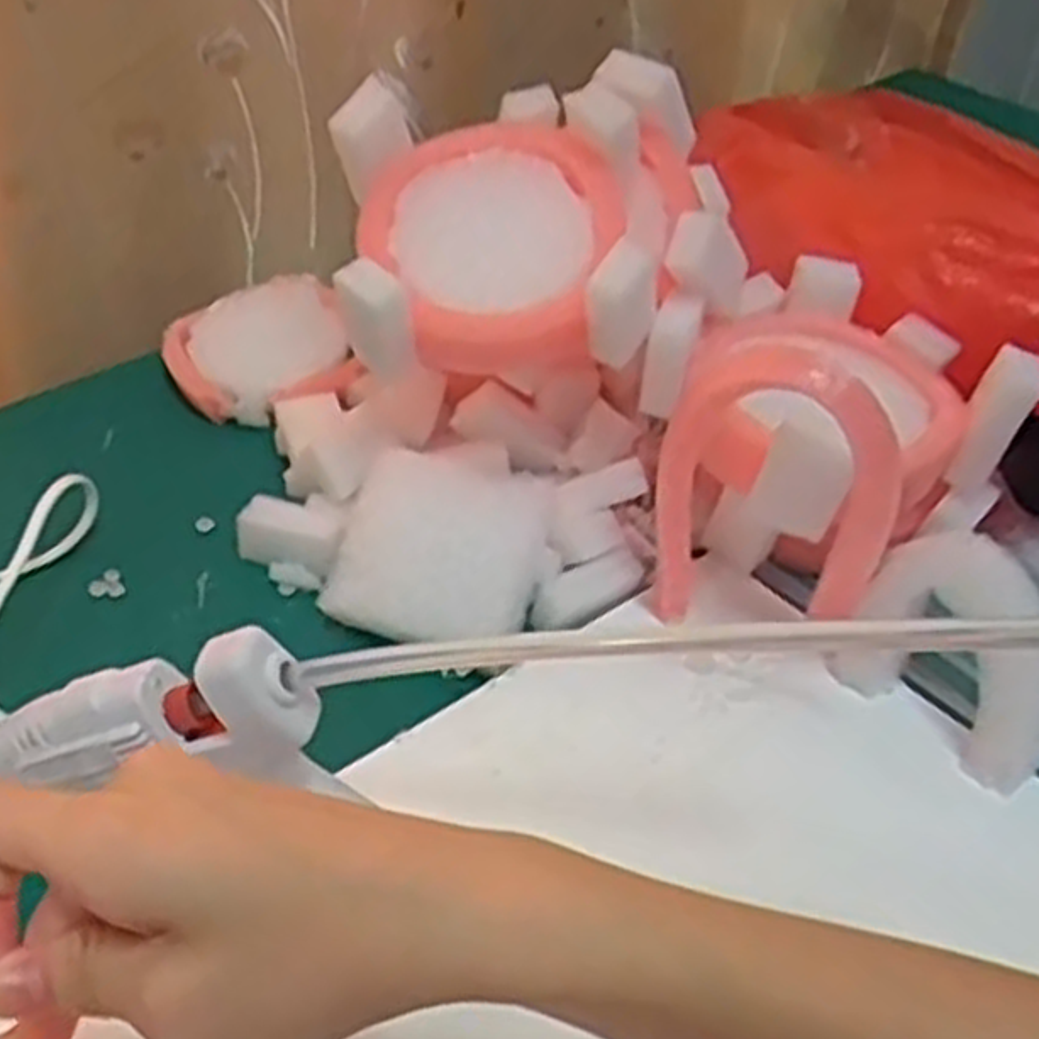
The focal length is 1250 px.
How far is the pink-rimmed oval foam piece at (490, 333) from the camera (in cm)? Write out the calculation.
Opposite edges: (356, 228), (625, 228)
Actual span ≈ 10.3 cm
Span in the image = 625 - 356 = 269 px
Depth = focal length * actual span / span in the image = 1250 * 10.3 / 269 = 47.9 cm
